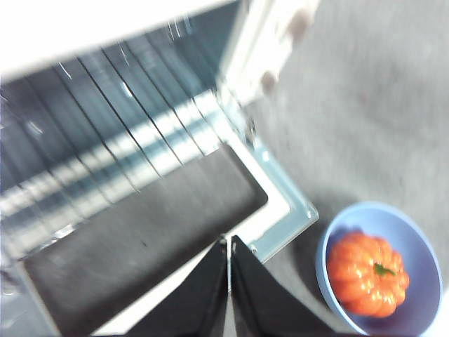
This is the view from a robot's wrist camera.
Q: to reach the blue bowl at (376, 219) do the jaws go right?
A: yep
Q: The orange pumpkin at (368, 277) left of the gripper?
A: nope
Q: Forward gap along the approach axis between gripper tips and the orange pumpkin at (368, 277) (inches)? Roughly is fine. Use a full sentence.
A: The along-axis distance from the fingertips to the orange pumpkin at (368, 277) works out to 6in.
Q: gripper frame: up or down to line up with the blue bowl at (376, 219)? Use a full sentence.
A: For pointing at the blue bowl at (376, 219), the required vertical shift in the gripper frame is down.
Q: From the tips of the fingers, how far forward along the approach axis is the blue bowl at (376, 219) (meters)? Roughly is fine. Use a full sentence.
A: The fingertips would come level with the blue bowl at (376, 219) after a forward move of 0.22m.
